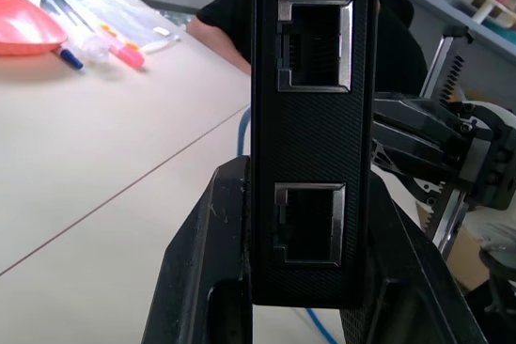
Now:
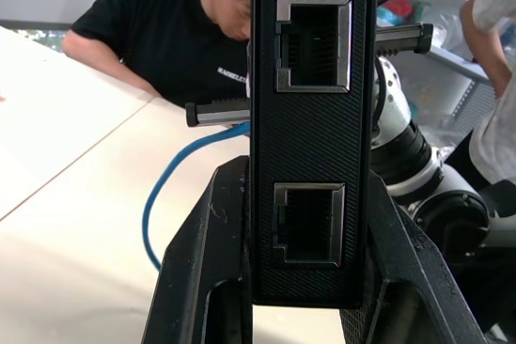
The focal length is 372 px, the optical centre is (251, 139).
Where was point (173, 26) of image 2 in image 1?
hidden
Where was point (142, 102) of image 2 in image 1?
hidden
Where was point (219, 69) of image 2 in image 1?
hidden
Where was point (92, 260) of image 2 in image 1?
hidden
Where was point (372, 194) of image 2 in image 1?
on the gripper
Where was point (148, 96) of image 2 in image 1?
hidden
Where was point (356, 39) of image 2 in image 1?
on the gripper
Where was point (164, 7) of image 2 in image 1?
hidden
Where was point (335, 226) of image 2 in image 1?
on the gripper
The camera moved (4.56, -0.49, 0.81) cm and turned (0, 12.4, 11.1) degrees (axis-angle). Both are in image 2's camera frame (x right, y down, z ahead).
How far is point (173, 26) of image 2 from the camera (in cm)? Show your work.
Same point in image 1: hidden, so can't triangulate
Estimated depth ≈ 80.3 cm
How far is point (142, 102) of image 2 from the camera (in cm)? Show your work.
Same point in image 1: hidden, so can't triangulate
Estimated depth ≈ 71.0 cm
